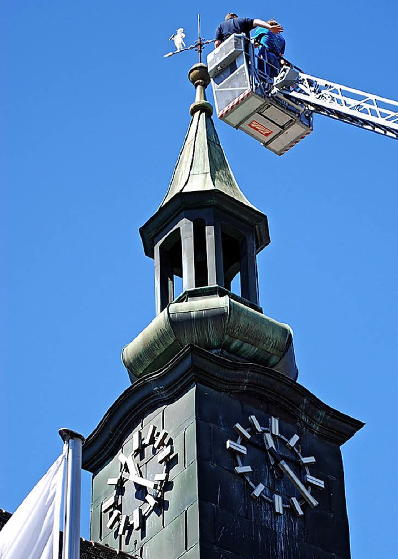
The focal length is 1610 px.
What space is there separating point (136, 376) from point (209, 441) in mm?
3880

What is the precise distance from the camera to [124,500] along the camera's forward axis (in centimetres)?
3209

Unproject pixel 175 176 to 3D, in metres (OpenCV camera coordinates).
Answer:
(-0.57, -2.44, 38.16)

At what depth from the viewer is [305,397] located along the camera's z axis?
3325cm

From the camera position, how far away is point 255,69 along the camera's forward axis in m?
36.1

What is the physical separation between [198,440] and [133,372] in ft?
13.3

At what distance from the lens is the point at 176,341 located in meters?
33.4

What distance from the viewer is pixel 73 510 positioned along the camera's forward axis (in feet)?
65.6

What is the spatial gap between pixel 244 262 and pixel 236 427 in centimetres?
594

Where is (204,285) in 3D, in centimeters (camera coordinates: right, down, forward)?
(12, 13, 3650)

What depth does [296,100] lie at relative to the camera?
35.5 m

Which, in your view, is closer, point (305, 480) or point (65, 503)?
point (65, 503)

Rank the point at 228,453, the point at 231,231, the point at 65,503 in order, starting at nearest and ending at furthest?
the point at 65,503, the point at 228,453, the point at 231,231

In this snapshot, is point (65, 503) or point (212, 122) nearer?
point (65, 503)

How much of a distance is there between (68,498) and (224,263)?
1823 cm

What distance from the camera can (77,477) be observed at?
20.3 m

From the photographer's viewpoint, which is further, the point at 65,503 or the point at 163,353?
the point at 163,353

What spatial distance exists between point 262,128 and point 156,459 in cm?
862

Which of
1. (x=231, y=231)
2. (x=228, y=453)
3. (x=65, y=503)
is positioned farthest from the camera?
(x=231, y=231)

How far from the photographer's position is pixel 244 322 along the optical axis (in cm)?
3353

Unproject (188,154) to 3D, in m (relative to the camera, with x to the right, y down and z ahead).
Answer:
(-0.26, -3.00, 38.75)

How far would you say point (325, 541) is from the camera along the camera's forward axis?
103 feet

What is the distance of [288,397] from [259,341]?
1485 millimetres
